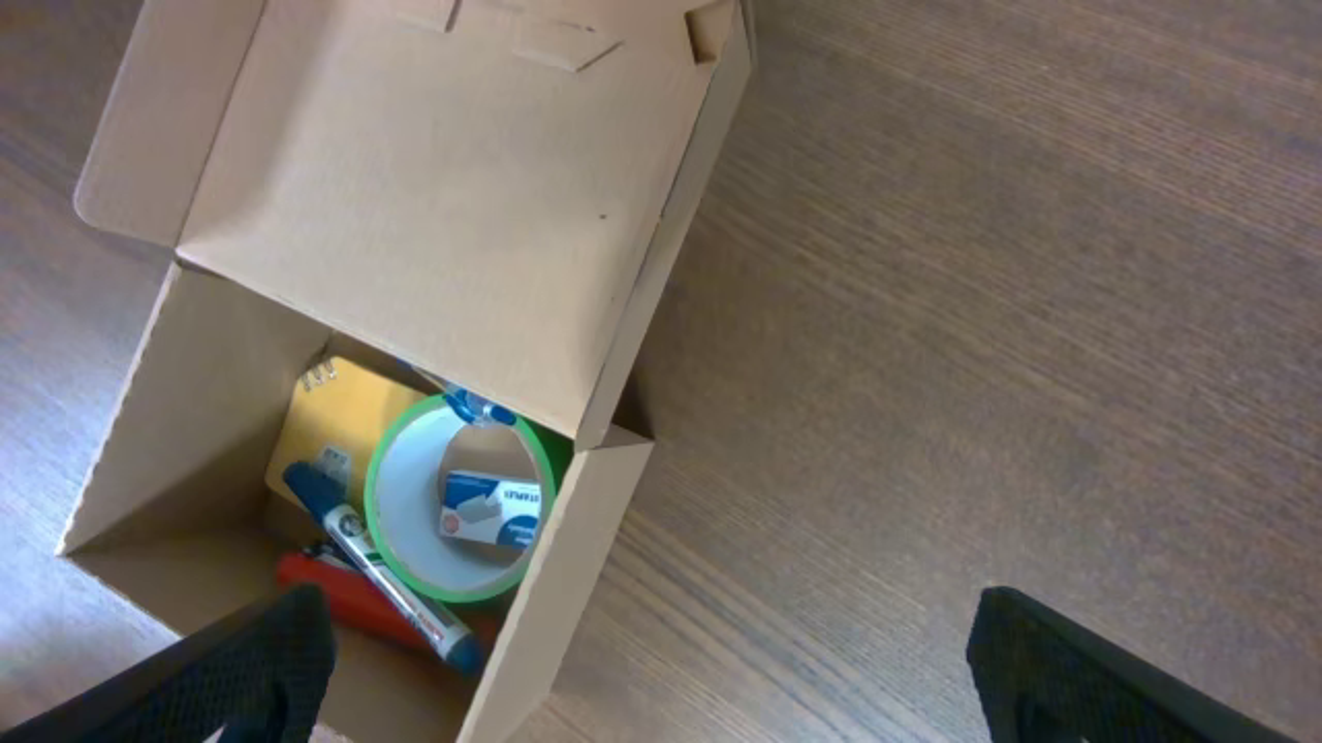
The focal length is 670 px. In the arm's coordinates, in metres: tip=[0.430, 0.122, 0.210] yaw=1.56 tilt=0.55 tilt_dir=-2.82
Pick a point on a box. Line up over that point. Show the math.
Box: pixel (410, 168)
Going straight down, the gripper lands at: (751, 486)
Offset right in the image ≈ -0.117 m
Offset up in the image ≈ 0.122 m
Image right, in the arm's axes = (cos(yaw), sin(yaw)) = (cos(1.56), sin(1.56)) = (0.011, 1.000)
Image up, in the arm's axes = (-sin(yaw), cos(yaw)) = (-1.000, 0.011)
Move = offset right · image right + offset up · image up = -0.117 · (0.011, 1.000) + 0.122 · (-1.000, 0.011) = (-0.123, -0.116) m
Goal = tip + move = (0.430, 0.122) + (-0.123, -0.116) = (0.307, 0.006) m
Distance to move = √((-0.123)² + (-0.116)²) = 0.169 m
Already lined up (within 0.02 m)? 0.169 ≥ 0.02, so no
